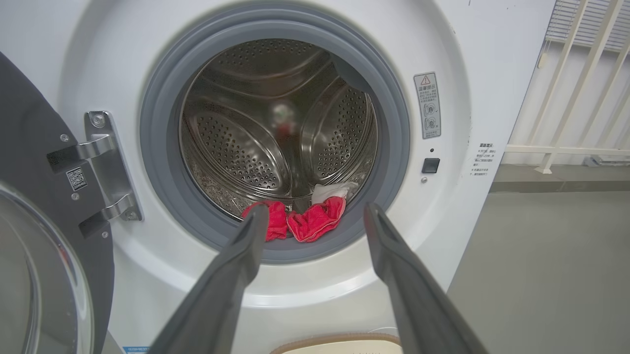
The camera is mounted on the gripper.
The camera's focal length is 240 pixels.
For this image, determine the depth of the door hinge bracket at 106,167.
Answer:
26.6 centimetres
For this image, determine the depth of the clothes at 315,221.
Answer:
39.8 centimetres
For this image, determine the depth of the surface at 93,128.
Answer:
25.2 centimetres
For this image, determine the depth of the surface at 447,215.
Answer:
34.8 centimetres
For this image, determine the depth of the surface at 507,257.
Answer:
78.9 centimetres
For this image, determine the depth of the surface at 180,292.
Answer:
34.6 centimetres
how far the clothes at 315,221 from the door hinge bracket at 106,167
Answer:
28.8 centimetres
